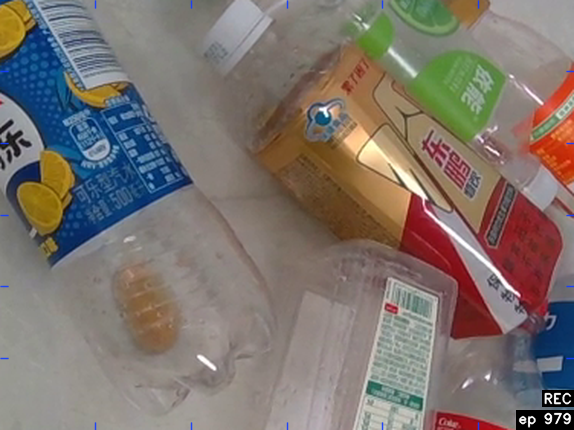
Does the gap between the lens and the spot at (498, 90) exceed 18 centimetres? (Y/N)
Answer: Y
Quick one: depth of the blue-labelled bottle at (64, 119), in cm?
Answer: 17.9
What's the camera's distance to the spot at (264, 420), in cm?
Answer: 23.5
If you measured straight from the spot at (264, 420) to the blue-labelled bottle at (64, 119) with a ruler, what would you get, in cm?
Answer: 13.7
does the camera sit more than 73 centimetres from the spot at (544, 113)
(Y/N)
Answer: N
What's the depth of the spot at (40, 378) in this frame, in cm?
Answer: 20.9
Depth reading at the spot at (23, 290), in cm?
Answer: 21.4
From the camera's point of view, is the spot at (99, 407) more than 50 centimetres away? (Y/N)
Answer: N
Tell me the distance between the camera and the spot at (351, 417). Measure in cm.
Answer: 20.4
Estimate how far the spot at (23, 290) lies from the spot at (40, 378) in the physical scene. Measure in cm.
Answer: 3.3
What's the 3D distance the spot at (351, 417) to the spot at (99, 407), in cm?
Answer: 9.3
